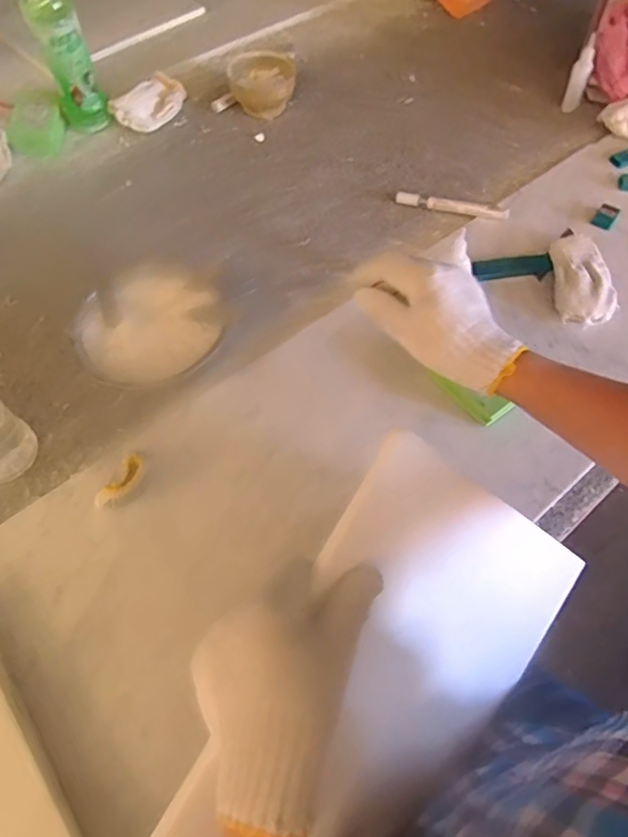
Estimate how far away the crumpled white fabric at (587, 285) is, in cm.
58.3
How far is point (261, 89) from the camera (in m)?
0.748
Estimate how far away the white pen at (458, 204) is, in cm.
66.2
